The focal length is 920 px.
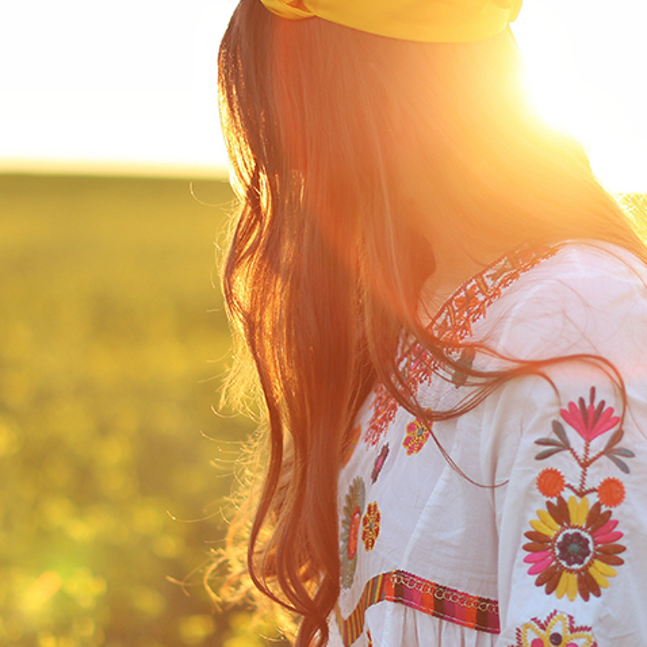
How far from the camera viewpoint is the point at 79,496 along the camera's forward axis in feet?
17.0

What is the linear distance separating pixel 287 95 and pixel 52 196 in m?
31.7

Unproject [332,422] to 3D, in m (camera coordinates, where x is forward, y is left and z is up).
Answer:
(1.56, -0.02, -0.17)

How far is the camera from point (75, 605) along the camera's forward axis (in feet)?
11.2

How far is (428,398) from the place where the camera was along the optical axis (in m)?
1.31

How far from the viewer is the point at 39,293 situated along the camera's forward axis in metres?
11.5

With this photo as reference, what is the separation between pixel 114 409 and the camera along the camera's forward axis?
6464 mm

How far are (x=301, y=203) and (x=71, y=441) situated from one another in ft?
14.3

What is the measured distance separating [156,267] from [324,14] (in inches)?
510

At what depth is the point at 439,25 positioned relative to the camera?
4.35 feet

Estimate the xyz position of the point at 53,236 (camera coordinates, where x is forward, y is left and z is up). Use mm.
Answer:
(18782, 5475, 1775)

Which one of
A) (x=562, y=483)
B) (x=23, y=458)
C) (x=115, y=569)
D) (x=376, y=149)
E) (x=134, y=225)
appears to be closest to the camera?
(x=562, y=483)

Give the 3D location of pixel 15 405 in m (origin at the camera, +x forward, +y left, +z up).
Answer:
(6.43, 2.13, -0.57)

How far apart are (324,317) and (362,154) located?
293 mm

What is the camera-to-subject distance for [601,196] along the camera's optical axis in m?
1.33

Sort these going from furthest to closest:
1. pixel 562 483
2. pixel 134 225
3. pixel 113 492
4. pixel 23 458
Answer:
pixel 134 225
pixel 23 458
pixel 113 492
pixel 562 483

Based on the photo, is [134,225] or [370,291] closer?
[370,291]

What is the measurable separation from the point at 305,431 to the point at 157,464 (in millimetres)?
3973

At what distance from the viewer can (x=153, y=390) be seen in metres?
6.58

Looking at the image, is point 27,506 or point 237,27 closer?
point 237,27

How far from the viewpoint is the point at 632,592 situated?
1.02 m

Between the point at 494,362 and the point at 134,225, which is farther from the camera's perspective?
the point at 134,225

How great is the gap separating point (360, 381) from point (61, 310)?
9188 millimetres
